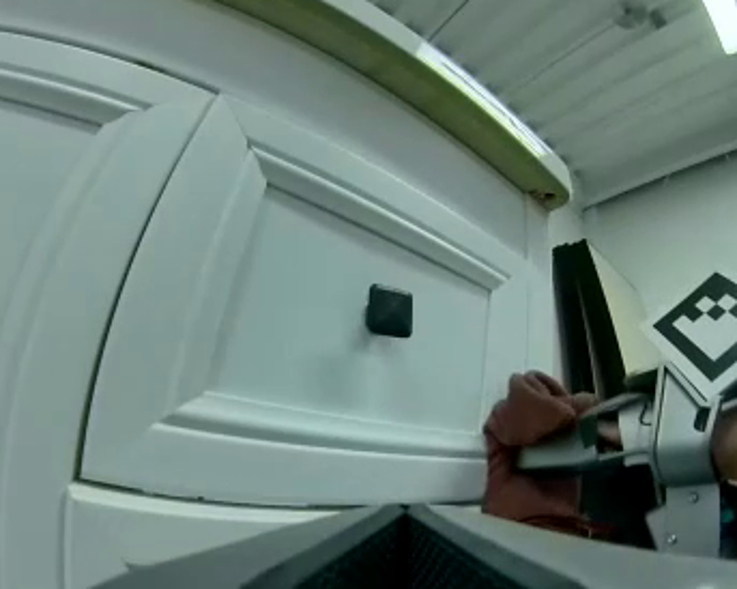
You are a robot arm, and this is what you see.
Say the depth of the spot at pixel <301, 271>. (in millimeters)

about 193mm

Which one is more distant from the lens: the spot at pixel <430, 173> or the spot at pixel <647, 207>?

the spot at pixel <647, 207>

Am I right that the spot at pixel <235, 286> is closer to the camera than the spot at pixel <127, 407>, or not? Yes or no?

no

Can you estimate how far the spot at pixel <430, 173> is from the spot at pixel <624, 289>, in millimeters?

about 2367mm

Determine whether the spot at pixel <624, 289> or the spot at pixel <157, 151> is closer to the camera.

the spot at pixel <157, 151>

Can you measure the spot at pixel <647, 207> to the spot at pixel <235, 286>, in millimeters?

about 3306mm

Distance between the spot at pixel <127, 407> and the spot at pixel <301, 271> please
(in millimeters)

about 116mm

